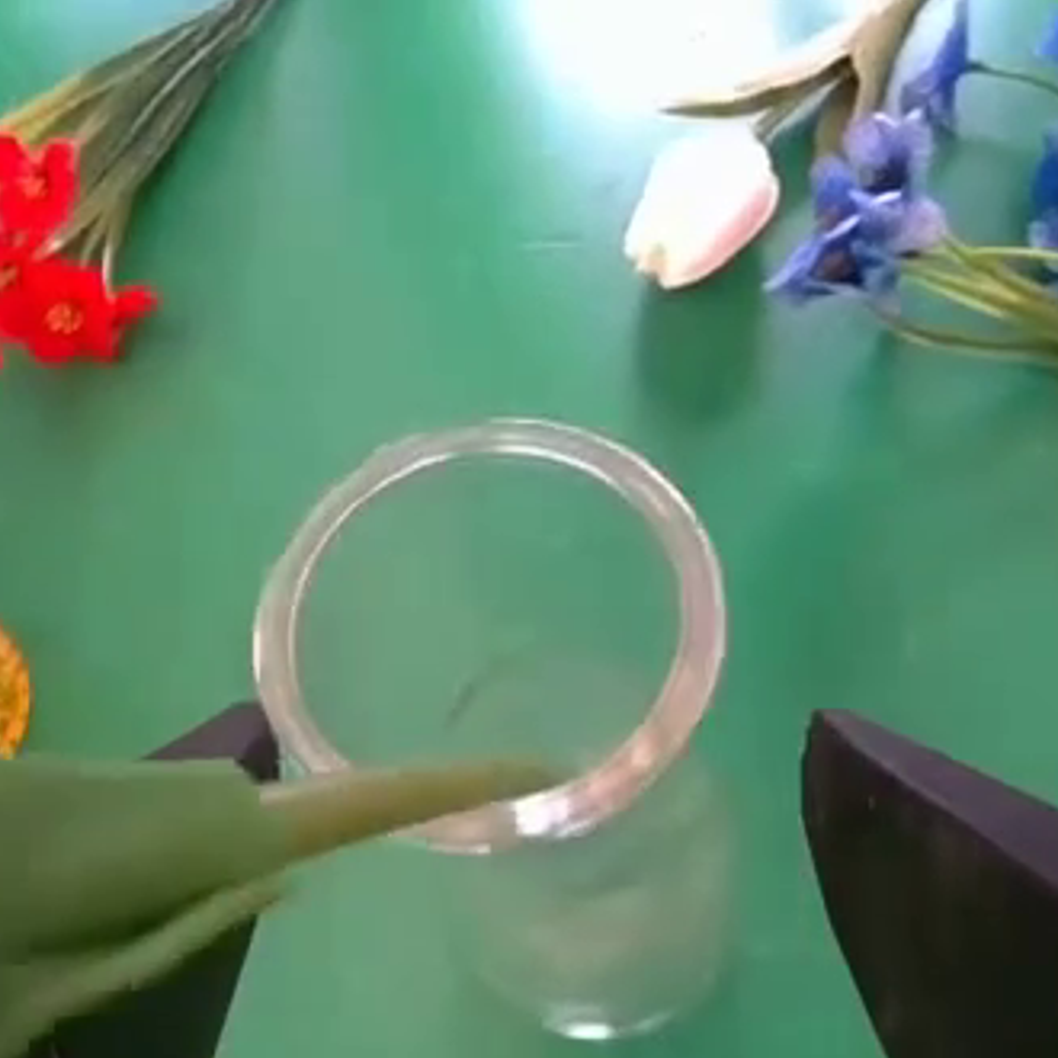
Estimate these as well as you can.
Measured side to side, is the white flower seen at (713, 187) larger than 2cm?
yes
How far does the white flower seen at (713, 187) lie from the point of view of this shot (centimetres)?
~29.4cm
